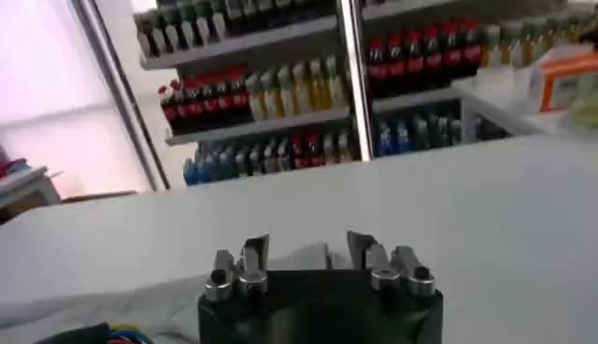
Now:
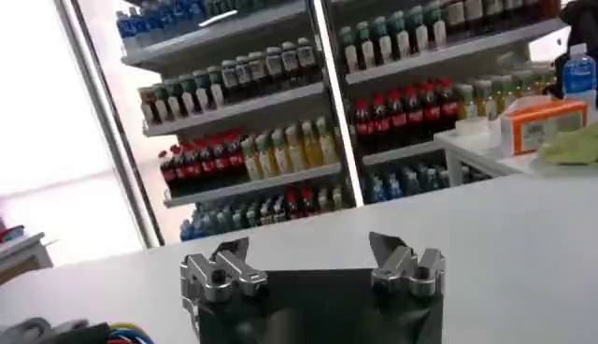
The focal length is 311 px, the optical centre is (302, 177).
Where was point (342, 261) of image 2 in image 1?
[352, 218]
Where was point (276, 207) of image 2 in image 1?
[279, 151]
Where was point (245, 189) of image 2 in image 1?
[248, 130]
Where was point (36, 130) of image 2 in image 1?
[26, 56]
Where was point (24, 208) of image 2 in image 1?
[26, 141]
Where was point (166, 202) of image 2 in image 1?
[168, 140]
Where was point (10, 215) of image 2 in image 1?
[11, 147]
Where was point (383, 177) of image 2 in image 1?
[392, 124]
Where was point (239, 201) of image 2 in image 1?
[242, 141]
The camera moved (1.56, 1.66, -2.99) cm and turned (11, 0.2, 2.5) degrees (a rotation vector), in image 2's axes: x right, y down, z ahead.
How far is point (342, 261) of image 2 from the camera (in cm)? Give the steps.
Match in image 1: (352, 218)
Lens distortion: small
Without the rotation = (352, 218) rotated by (-11, -0.2, -2.5) degrees = (356, 279)
Disparity in y = 279 - 261 = 18 px
Pixels from centre = 279 - 177 = 102 px
Depth = (focal length · move down - pixels from centre · move ahead) / disparity = (311 · 1.66 - 102 · (-2.99)) / 18 = (516.26 - (-304.98)) / 18 = 821.24 / 18 = 45.6 cm
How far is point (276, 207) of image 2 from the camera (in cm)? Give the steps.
Match in image 1: (279, 151)
Lens distortion: small
Without the rotation = (279, 151) rotated by (-11, -0.2, -2.5) degrees = (278, 212)
Disparity in y = 212 - 207 = 5 px, too small to triangulate
Depth by eye ≈ 147.4 cm
